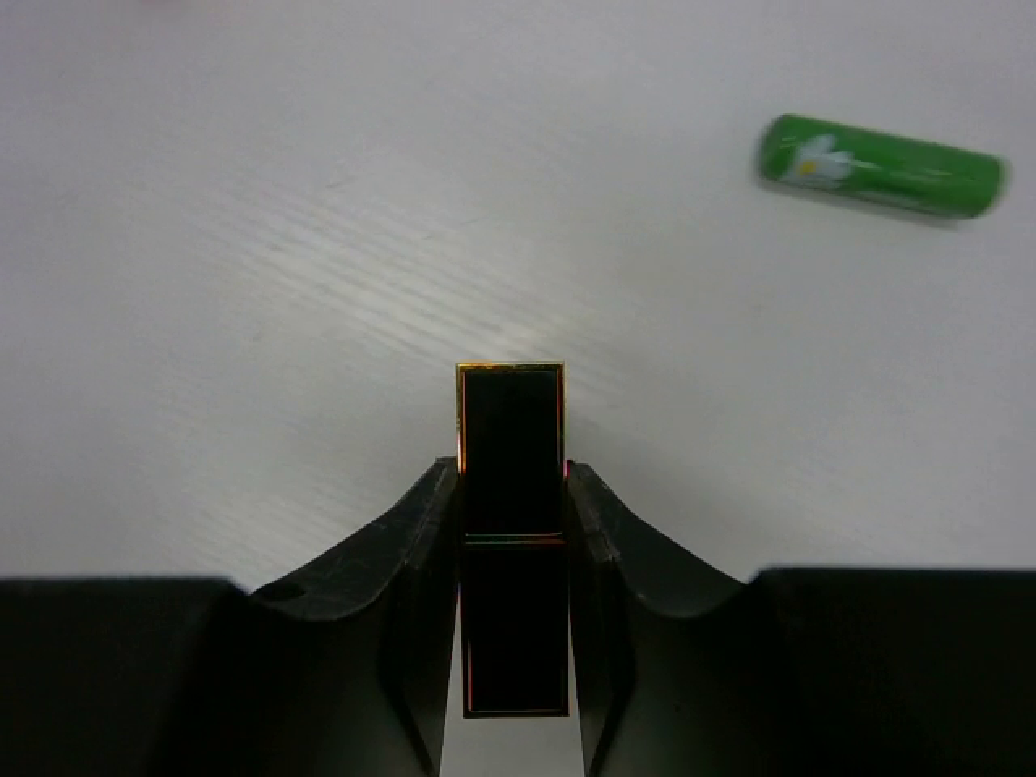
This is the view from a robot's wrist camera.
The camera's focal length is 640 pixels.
To fit around the green tube, the fingers should spread 19 millimetres.
Measured along its longest side, the green tube is about 70 millimetres.
